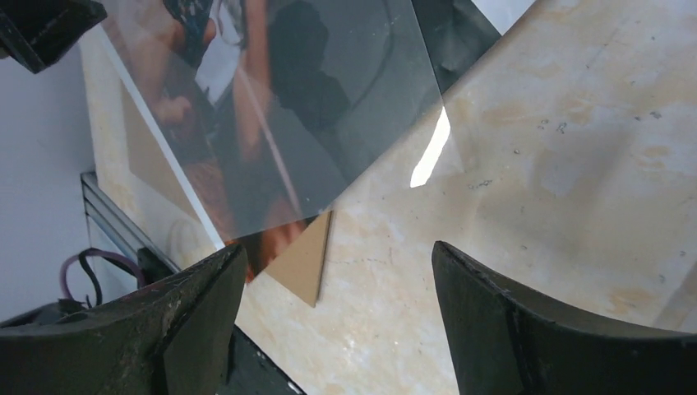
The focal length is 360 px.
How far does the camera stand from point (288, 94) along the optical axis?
22.6cm

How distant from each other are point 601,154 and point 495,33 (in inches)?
2.48

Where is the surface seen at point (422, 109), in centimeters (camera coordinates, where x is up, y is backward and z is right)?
(4.4, -17.3, 3.6)

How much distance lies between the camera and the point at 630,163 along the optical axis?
12.9 centimetres

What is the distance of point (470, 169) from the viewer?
0.546 ft

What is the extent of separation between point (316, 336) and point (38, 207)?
51.8 cm

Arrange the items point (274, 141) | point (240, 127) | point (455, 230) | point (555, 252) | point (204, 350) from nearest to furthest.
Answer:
point (204, 350), point (555, 252), point (455, 230), point (274, 141), point (240, 127)

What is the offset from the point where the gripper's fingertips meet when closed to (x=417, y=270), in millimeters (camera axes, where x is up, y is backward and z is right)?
(-19, -50, 43)

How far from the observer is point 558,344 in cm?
6.3

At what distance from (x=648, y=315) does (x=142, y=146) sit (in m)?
0.429

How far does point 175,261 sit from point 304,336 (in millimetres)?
205

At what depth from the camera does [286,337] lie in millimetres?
299

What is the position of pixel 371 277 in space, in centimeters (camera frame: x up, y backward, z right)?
(-4.8, -22.2, 1.4)

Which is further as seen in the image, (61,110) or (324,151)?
(61,110)

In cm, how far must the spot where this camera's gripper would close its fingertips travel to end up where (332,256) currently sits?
9.2

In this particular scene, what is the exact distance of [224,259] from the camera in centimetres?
12.2

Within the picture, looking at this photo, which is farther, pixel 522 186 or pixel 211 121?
pixel 211 121

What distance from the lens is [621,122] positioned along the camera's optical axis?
127mm

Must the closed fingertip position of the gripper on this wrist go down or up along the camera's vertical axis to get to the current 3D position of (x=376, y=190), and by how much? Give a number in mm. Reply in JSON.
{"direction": "up", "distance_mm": 26}

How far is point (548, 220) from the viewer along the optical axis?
0.494 ft

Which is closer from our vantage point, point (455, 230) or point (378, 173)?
point (455, 230)

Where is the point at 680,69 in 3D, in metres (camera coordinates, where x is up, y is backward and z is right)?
(0.043, -0.115, 0.109)

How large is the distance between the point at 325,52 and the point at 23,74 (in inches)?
18.91

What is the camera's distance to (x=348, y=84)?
0.644ft

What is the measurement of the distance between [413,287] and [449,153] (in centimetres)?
8.0

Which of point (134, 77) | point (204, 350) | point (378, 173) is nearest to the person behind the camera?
point (204, 350)

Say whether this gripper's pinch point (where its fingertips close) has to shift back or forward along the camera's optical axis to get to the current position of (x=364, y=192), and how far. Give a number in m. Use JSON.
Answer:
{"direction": "forward", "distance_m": 0.060}
